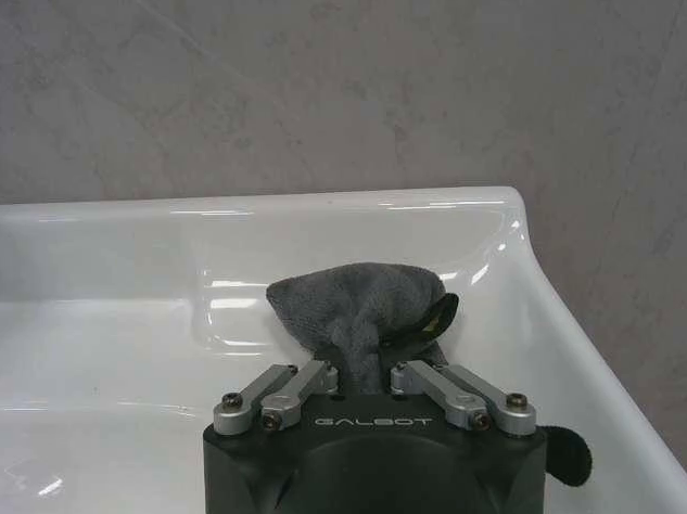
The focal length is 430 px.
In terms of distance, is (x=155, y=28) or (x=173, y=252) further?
(x=173, y=252)

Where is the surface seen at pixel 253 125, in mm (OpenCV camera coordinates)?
(-58, -85, 271)

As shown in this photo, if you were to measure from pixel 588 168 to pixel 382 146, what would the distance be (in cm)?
14.1

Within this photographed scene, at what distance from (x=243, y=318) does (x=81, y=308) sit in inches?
4.84

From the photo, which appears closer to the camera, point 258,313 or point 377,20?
point 377,20

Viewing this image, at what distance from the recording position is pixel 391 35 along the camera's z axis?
24.5 cm

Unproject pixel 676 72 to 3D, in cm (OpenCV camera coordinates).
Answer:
(19.9, -11.1, 25.5)

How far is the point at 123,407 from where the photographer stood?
0.236m

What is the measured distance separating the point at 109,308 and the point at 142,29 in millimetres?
184

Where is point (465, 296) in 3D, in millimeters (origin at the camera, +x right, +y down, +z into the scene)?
(75, 25, 264)

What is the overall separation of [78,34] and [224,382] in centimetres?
22.0

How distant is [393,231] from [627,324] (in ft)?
0.772

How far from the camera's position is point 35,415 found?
0.234 metres

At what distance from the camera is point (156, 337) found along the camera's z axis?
276 mm

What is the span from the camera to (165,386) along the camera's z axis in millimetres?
247

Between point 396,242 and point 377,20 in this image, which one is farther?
point 396,242

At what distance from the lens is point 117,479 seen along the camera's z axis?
8.49 inches

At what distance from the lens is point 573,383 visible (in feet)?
0.613

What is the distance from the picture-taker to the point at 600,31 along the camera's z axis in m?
0.244

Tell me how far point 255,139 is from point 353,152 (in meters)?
0.064

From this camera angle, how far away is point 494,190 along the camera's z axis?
0.281 m
